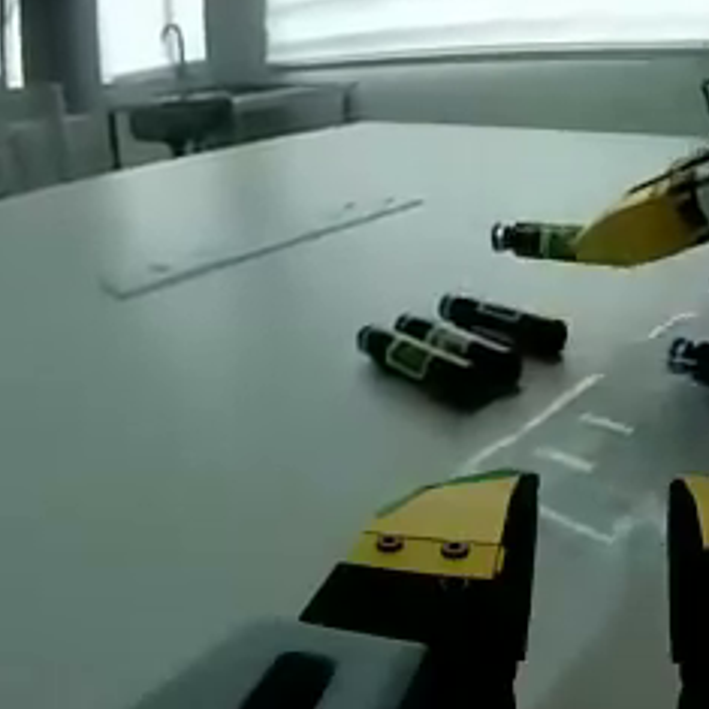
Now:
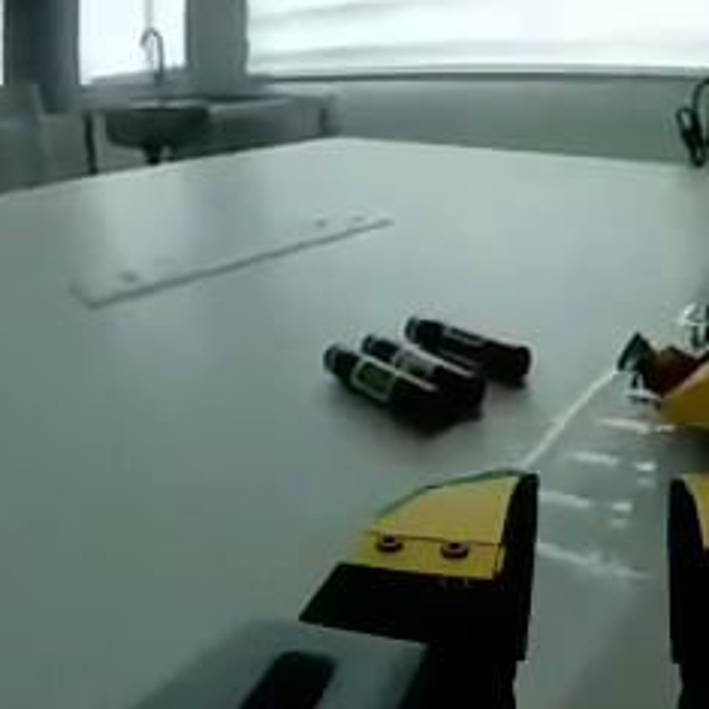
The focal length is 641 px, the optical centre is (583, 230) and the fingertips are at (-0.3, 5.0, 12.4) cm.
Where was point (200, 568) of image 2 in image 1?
[230, 554]
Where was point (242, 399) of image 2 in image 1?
[271, 384]
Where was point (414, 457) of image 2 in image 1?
[451, 432]
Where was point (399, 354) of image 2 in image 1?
[434, 332]
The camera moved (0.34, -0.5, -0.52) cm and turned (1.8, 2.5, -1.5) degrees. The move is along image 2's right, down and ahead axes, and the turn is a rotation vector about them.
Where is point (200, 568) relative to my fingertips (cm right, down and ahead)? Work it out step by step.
Match in image 1: (230, 554)
Lens distortion: too large to triangulate
Depth by eye ≈ 17.5 cm
Right of the camera ≈ -13.7 cm
Down from the camera ≈ 12.1 cm
From the fingertips = (right, down, depth) - fingertips = (-13.7, 12.1, 17.5) - (-0.3, 5.0, 12.4) = (-13.4, 7.1, 5.1) cm
Would closing now pinch that exact spot? no
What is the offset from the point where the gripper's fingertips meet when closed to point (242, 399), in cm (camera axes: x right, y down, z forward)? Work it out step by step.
Match in image 1: (271, 384)
Lens distortion: too large to triangulate
Depth by eye ≈ 30.4 cm
Right of the camera ≈ -18.6 cm
Down from the camera ≈ 9.2 cm
From the fingertips = (right, down, depth) - fingertips = (-18.6, 9.2, 30.4) - (-0.3, 5.0, 12.4) = (-18.3, 4.2, 18.0) cm
Would closing now pinch that exact spot? no
